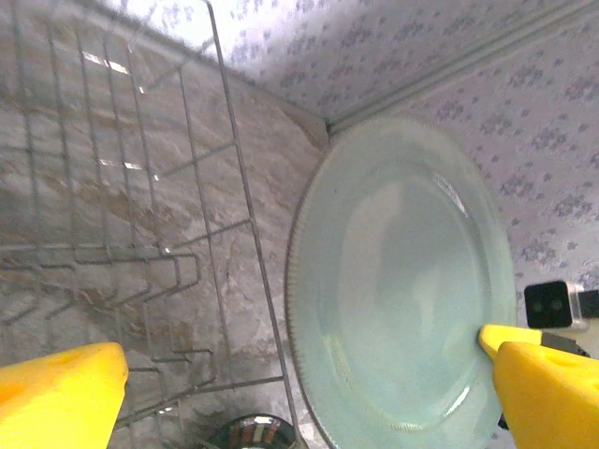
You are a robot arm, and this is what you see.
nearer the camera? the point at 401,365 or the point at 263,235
The point at 401,365.

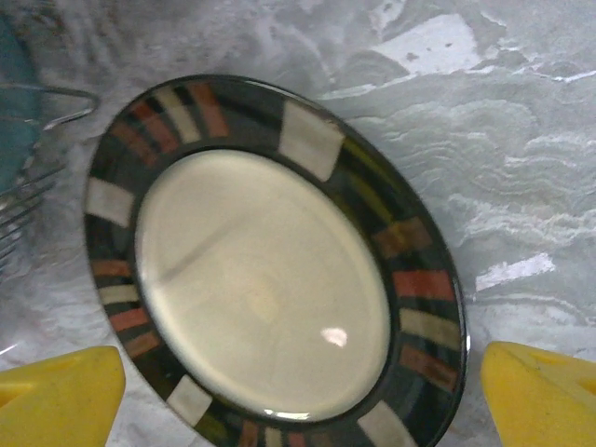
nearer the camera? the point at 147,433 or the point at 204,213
The point at 204,213.

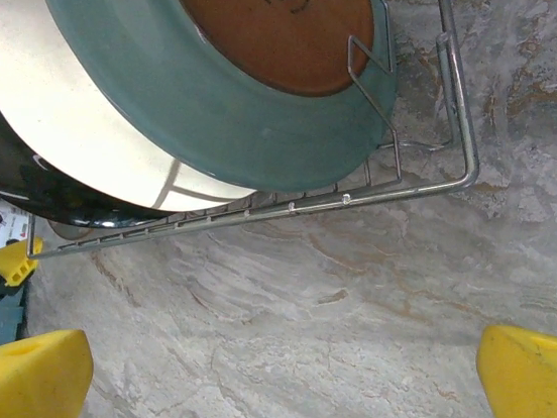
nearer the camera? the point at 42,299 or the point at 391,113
The point at 391,113.

